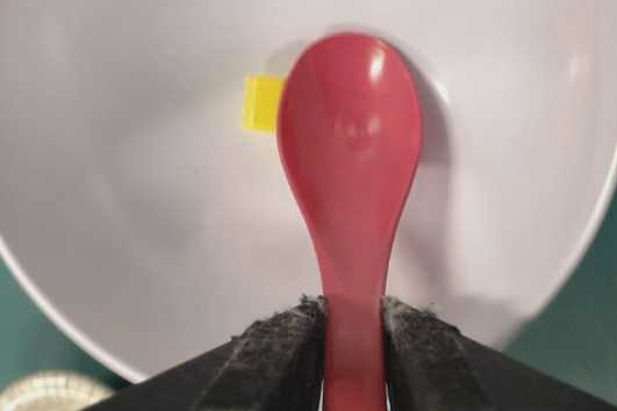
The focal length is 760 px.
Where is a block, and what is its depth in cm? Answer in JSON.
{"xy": [260, 105], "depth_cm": 21.8}
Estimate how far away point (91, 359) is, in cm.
27.3
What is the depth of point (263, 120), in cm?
22.0
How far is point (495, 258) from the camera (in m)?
0.194
